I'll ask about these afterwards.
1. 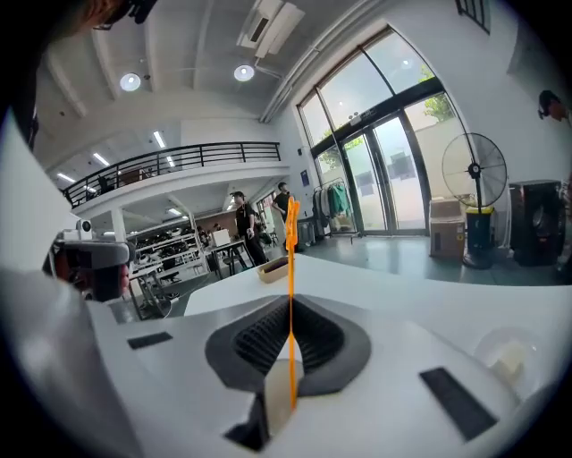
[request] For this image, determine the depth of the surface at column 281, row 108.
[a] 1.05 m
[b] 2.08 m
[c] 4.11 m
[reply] [c]
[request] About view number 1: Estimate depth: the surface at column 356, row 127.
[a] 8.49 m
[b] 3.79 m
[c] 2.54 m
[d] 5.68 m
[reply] [c]
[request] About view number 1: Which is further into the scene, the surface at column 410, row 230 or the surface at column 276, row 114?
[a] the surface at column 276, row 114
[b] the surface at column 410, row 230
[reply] [a]
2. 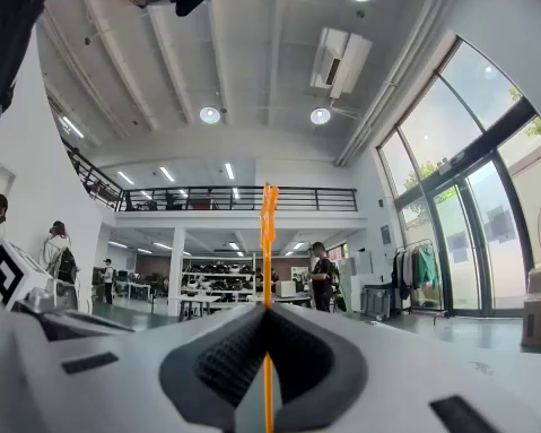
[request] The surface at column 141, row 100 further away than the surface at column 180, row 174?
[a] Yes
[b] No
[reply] [b]
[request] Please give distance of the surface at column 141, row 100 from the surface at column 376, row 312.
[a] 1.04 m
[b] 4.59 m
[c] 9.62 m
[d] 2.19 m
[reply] [c]
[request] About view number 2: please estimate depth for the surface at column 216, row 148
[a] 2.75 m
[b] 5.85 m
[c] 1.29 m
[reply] [b]
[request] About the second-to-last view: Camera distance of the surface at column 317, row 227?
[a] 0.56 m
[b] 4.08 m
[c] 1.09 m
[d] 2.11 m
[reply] [b]
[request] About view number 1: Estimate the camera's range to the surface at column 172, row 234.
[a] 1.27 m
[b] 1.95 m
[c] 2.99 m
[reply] [c]
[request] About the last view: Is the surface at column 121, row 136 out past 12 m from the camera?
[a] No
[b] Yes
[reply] [a]
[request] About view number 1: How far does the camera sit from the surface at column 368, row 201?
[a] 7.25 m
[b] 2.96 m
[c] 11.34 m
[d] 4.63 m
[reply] [b]
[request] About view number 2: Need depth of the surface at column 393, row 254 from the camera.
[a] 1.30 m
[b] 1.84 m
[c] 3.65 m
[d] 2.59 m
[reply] [c]
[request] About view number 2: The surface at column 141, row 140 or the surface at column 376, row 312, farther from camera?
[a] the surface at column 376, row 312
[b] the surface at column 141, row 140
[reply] [b]
